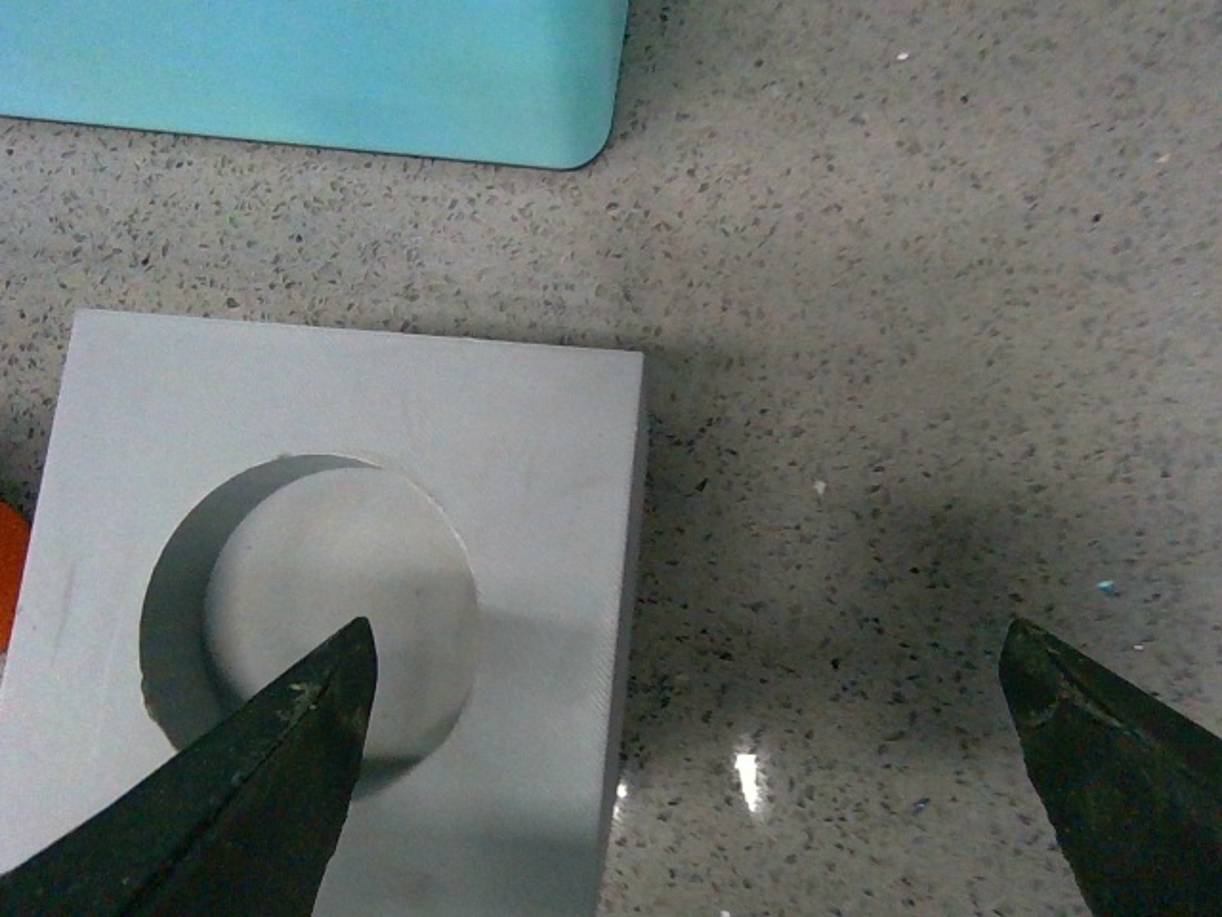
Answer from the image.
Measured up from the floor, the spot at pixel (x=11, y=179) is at 0 mm.
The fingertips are 82 mm off the floor.
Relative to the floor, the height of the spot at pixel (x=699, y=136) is 0 mm.
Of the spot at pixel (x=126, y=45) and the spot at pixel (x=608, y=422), the spot at pixel (x=126, y=45) is lower.
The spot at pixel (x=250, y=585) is 67 mm above the floor.
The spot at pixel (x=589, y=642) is 78 mm above the floor.
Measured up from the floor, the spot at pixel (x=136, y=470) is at 77 mm.
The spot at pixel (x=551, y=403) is 76 mm above the floor.
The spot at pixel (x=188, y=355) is 77 mm above the floor.
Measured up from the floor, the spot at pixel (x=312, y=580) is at 67 mm.
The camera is 184 mm above the floor.
